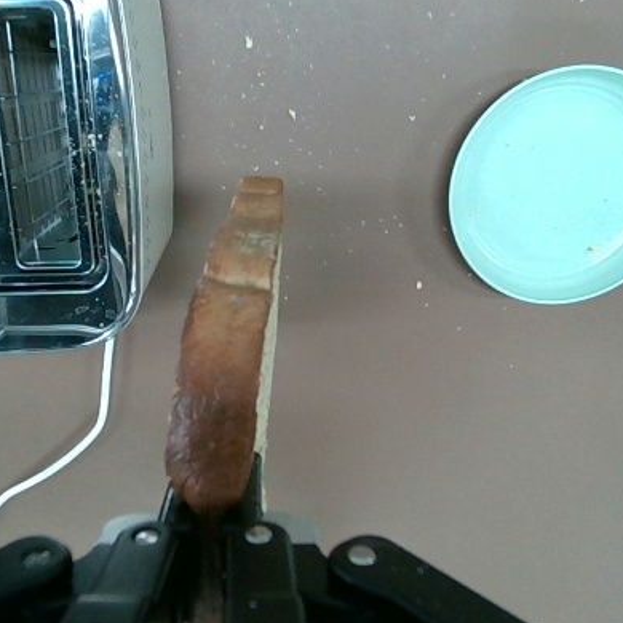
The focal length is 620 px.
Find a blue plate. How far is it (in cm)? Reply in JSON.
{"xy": [572, 173], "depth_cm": 51.9}
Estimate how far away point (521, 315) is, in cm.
56.0
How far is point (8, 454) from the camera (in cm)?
59.4
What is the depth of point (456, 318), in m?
0.560
